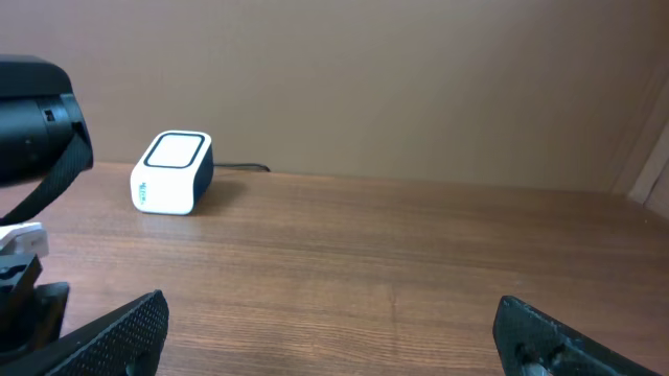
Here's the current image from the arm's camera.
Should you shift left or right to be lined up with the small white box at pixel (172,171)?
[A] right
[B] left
[B]

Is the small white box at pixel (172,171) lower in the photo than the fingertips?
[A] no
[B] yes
[A]

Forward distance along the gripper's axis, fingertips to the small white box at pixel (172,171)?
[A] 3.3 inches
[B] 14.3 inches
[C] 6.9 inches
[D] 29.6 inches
[B]

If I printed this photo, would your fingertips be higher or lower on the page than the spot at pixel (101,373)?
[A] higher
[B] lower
[A]

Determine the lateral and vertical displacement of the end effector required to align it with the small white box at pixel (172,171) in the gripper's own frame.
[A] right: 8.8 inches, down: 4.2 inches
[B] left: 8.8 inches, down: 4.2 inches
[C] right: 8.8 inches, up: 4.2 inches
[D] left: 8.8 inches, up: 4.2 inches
[B]

